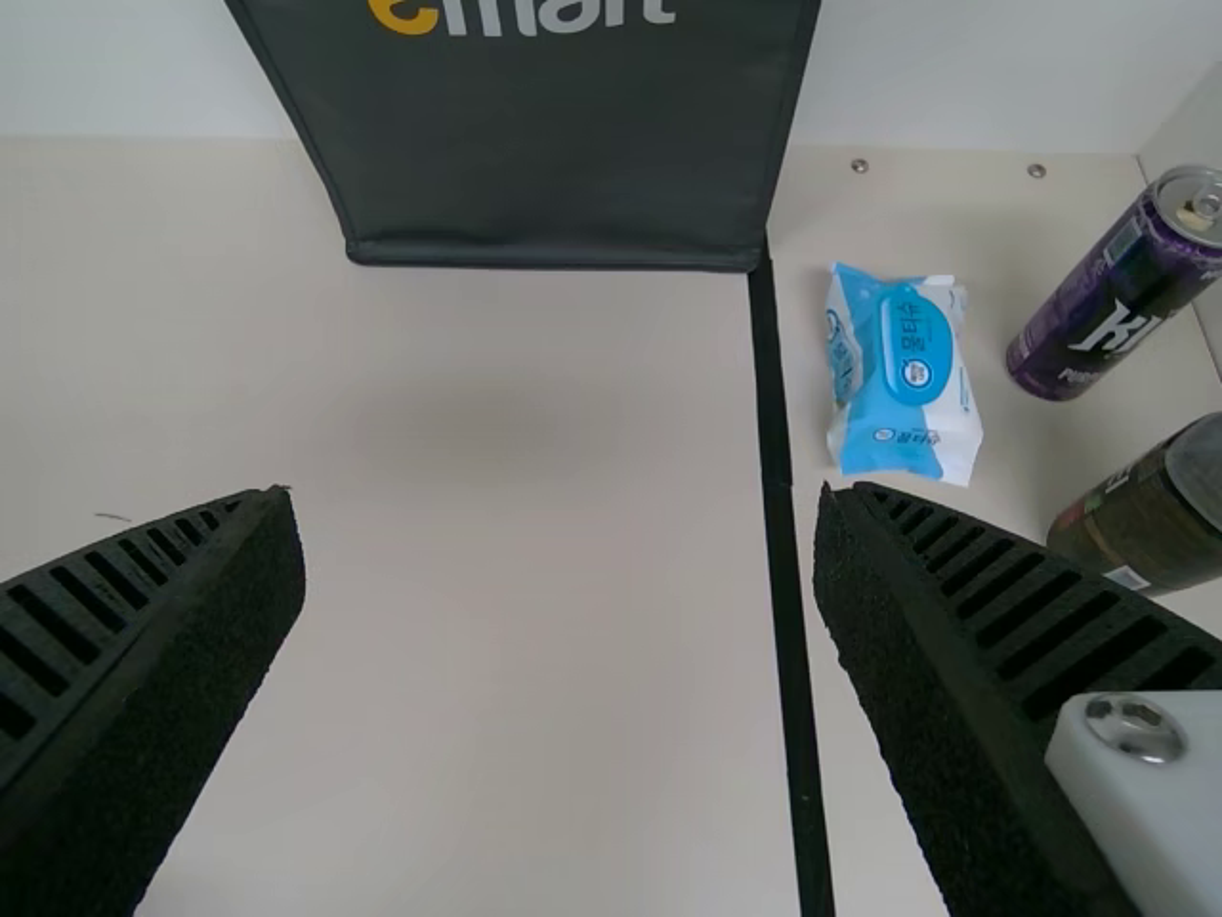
What depth would a depth sensor at the camera report for the black strip @ [816, 879], in millimeters?
381
What does the blue-and-white wipes pack @ [905, 415] measure across, in millimeters?
80
Estimate the actual length of the blue-and-white wipes pack @ [905, 415]. Use millimeters.
123
What is the depth value of the purple can @ [1156, 258], in millimeters?
387
